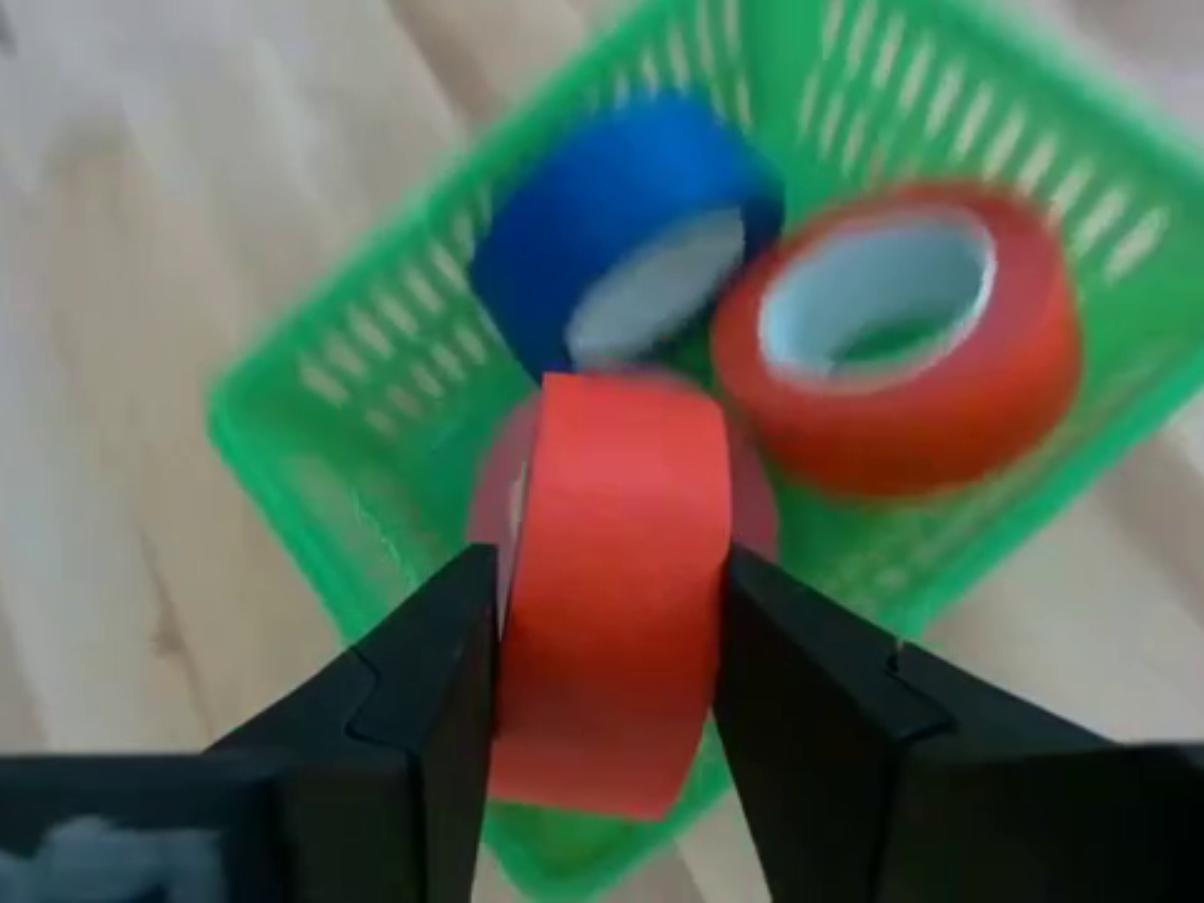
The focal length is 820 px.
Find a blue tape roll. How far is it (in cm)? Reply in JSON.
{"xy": [638, 214], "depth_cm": 14.7}
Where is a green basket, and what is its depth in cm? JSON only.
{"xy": [879, 89], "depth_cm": 16.4}
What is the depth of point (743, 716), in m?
0.097
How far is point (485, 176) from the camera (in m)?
0.157
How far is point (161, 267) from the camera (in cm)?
24.7
